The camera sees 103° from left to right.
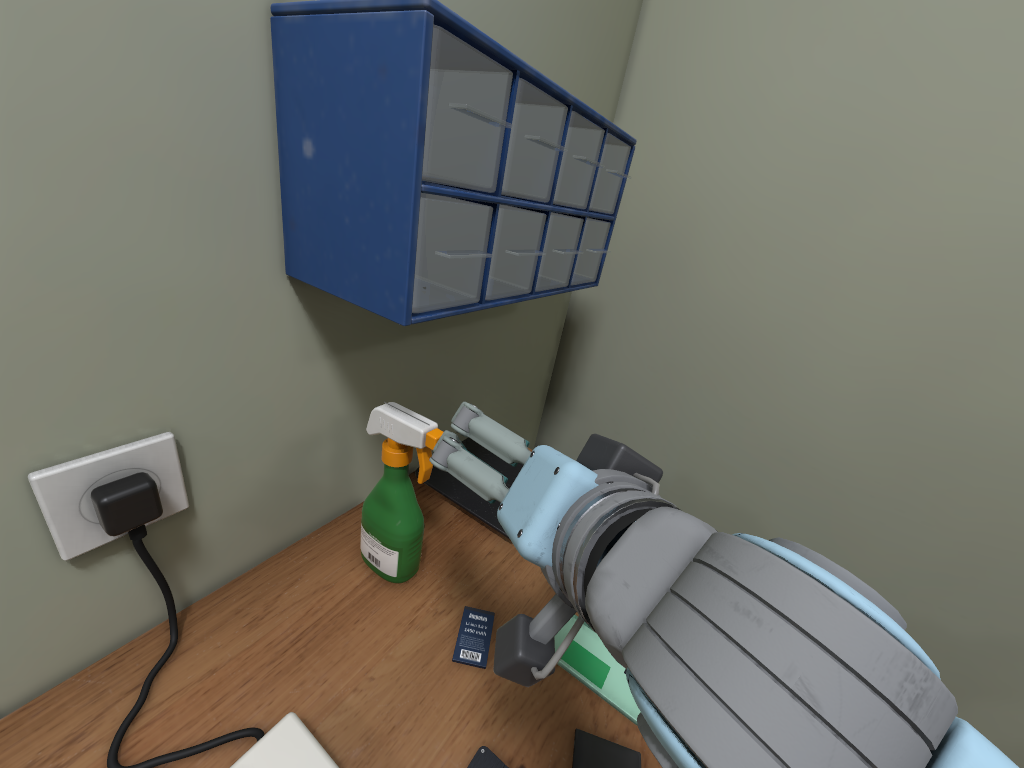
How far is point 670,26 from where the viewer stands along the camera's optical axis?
71.7 centimetres

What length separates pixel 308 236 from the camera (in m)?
0.346

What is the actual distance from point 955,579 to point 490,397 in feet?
2.910

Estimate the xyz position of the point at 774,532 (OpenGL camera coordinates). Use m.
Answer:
(0.554, -0.314, -0.853)

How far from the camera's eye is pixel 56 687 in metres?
0.347

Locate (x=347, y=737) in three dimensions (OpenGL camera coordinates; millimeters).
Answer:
(-143, -308, -352)

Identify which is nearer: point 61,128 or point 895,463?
point 61,128

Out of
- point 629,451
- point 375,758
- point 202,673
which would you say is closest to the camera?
point 629,451

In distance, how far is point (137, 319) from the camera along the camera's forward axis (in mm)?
303

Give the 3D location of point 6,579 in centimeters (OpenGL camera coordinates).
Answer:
(-37.2, -14.4, -29.7)

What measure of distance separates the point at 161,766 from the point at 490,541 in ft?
1.192

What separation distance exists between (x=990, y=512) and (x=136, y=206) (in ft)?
3.804

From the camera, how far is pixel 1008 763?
9.1 cm

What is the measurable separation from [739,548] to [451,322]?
54.7cm

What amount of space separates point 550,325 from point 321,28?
27.31 inches

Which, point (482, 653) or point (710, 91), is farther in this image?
point (710, 91)

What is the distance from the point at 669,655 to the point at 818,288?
0.810 m

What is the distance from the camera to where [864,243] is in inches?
25.83

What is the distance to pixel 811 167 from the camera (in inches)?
26.23

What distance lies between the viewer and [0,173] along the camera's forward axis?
0.749 feet

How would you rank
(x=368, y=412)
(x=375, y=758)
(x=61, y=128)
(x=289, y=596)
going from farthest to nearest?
1. (x=368, y=412)
2. (x=289, y=596)
3. (x=375, y=758)
4. (x=61, y=128)

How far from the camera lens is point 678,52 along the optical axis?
721 millimetres

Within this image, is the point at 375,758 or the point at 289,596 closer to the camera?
the point at 375,758
